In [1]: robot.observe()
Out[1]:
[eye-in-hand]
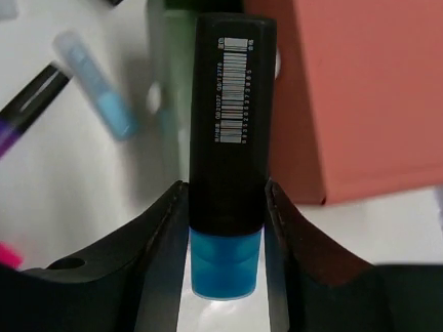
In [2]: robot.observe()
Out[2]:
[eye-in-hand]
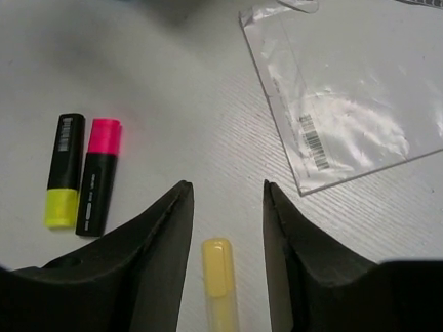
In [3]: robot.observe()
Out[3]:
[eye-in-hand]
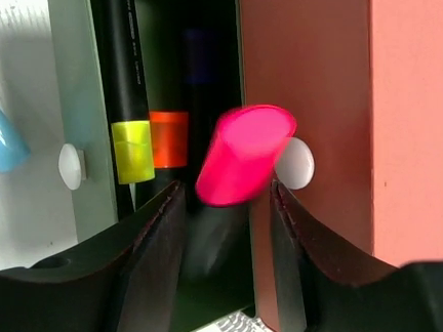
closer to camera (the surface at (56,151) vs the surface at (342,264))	The surface at (342,264)
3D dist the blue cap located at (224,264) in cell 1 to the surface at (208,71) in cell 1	0.06 m
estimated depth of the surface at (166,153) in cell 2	0.37 m
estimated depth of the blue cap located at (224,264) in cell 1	0.14 m
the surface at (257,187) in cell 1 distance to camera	0.13 m
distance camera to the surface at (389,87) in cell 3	0.14 m
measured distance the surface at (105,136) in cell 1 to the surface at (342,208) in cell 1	0.28 m
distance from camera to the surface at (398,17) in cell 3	0.14 m
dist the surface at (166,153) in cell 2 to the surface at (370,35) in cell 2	0.21 m
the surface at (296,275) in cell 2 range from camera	0.07 m
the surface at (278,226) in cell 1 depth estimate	0.10 m
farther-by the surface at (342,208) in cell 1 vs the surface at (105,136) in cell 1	0.07 m
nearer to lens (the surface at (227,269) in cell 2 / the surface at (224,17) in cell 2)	The surface at (227,269) in cell 2
